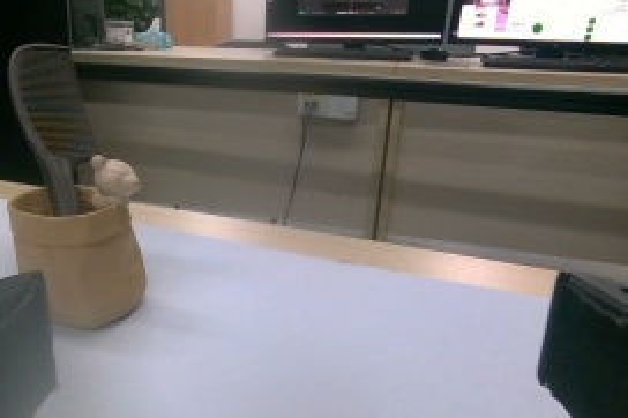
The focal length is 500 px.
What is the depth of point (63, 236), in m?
0.30
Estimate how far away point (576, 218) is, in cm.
133.3
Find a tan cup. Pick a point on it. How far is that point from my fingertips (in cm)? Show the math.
Where the fingertips would meet: pixel (288, 282), depth ≈ 11.2 cm
Tan cup: pixel (81, 248), depth ≈ 30.5 cm
Ahead = object depth - fingertip depth = 30.5 - 11.2 = 19.3 cm
Right of the fingertips ≈ -11.0 cm
Down from the fingertips ≈ -0.9 cm
Total distance = √(ahead² + right² + down²) = √(19.3² + (-11.0)² + (-0.9)²) = 22.2 cm
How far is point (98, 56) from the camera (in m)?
1.54
